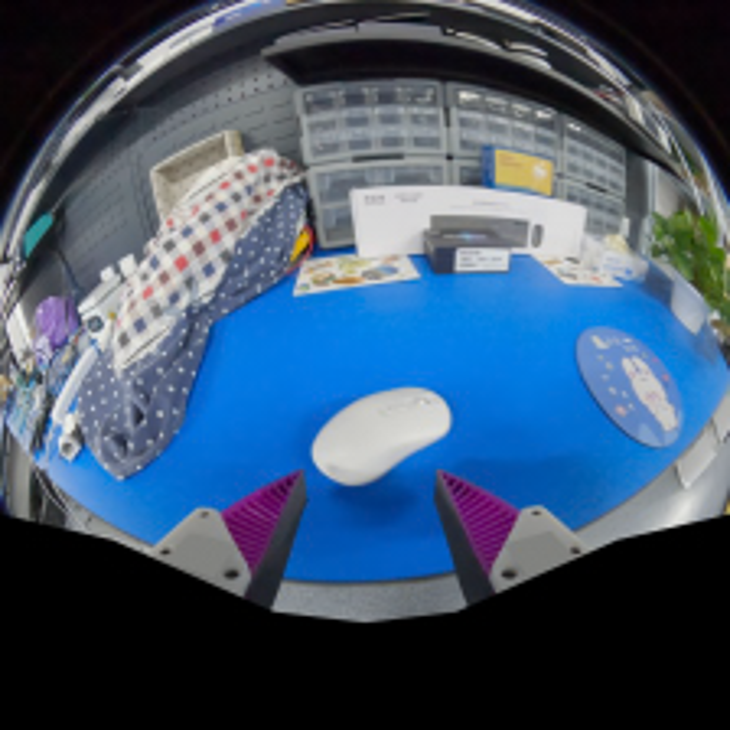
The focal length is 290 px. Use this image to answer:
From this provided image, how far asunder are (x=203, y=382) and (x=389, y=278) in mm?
325

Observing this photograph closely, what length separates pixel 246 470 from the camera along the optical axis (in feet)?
0.745

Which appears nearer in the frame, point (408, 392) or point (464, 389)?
point (408, 392)

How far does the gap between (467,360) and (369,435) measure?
0.508 feet

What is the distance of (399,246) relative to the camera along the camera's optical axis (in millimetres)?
510

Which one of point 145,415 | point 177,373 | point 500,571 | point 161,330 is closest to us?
point 500,571

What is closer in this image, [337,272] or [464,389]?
[464,389]

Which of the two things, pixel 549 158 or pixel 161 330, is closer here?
pixel 161 330

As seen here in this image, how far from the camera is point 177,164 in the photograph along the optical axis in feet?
1.529

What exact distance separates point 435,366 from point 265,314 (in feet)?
0.888

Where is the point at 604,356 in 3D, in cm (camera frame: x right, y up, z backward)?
(31.3, 0.9, -27.3)

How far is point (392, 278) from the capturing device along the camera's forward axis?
455mm

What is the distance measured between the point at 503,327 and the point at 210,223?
0.460m

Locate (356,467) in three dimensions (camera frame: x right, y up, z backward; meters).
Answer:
(-0.007, -0.077, -0.202)

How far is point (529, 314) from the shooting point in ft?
1.165

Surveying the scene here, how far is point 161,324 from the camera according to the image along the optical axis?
0.350 m

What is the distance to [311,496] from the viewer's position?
20.7 cm

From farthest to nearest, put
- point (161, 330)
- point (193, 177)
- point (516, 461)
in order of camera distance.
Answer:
1. point (193, 177)
2. point (161, 330)
3. point (516, 461)

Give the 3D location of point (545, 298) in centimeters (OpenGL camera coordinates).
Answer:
(29.1, 10.6, -38.5)

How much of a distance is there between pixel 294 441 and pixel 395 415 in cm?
9.8

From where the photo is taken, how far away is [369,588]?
0.150 metres

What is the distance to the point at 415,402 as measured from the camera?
229 mm

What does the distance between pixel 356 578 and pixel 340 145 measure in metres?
0.631
